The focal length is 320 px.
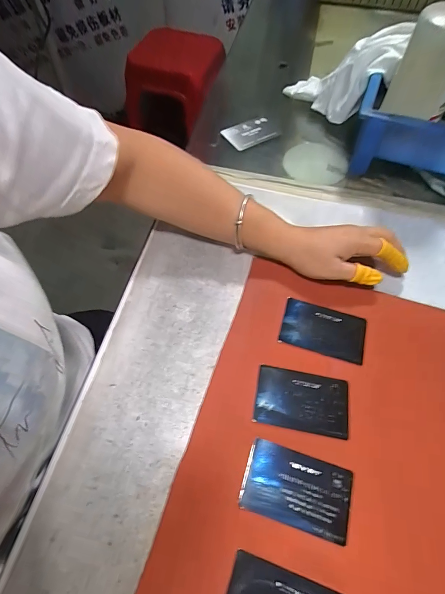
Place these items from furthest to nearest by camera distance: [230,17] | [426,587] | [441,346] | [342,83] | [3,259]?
[230,17] → [342,83] → [441,346] → [426,587] → [3,259]

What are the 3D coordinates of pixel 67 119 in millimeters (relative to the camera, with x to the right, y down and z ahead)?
(-105, -119, 216)

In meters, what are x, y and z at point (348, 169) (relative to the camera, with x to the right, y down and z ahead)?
(0.180, -0.181, 0.464)

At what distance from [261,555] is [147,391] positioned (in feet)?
0.51

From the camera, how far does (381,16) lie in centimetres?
75.6

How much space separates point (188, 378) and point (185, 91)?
1227 millimetres

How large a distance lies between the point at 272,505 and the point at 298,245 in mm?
239

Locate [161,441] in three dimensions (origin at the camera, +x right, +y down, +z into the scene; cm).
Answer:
(-5.3, 12.6, 27.4)

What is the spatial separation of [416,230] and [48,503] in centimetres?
47.6

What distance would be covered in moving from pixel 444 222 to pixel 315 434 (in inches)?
13.02

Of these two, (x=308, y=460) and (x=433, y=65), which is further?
(x=433, y=65)

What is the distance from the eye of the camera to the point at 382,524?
0.25 m

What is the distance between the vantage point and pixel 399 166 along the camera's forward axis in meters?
0.43

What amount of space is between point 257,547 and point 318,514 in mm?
53

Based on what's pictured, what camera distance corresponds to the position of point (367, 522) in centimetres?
24.7

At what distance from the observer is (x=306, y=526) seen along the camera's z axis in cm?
24.1

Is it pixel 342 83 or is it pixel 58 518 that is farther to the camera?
pixel 342 83

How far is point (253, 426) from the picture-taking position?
0.28 metres

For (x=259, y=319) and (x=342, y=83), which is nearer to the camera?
(x=259, y=319)

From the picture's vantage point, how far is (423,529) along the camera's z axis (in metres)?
0.25

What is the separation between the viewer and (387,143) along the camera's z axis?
407 millimetres

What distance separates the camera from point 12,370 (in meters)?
0.20

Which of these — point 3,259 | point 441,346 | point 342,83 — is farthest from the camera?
point 342,83
